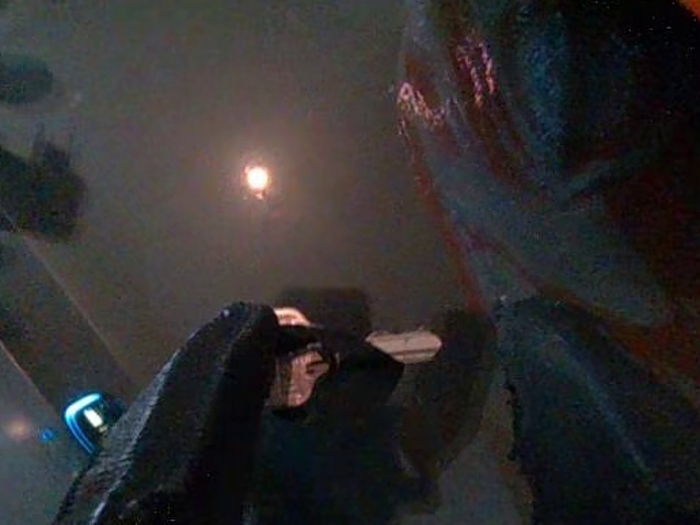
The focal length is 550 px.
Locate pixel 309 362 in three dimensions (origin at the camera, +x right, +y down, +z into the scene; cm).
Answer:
(-0.8, 2.0, 10.9)

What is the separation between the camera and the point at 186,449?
66mm

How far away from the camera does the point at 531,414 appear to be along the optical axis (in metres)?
0.086

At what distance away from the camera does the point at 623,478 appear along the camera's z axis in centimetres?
6.4

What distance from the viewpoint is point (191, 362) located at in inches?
3.12

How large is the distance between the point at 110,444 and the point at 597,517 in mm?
61

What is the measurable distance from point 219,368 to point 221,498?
0.69 inches

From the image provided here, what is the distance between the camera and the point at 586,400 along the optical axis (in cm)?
7.1

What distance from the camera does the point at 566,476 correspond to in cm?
7.5

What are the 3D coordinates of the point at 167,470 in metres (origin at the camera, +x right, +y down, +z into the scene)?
(-0.021, 0.024, 0.063)

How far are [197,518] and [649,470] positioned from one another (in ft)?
0.175

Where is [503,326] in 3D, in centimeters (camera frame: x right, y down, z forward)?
(2.7, 1.1, 9.6)

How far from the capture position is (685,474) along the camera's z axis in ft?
0.199

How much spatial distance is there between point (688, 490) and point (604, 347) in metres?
0.023

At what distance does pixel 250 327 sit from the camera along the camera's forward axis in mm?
90

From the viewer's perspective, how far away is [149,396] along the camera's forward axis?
73mm
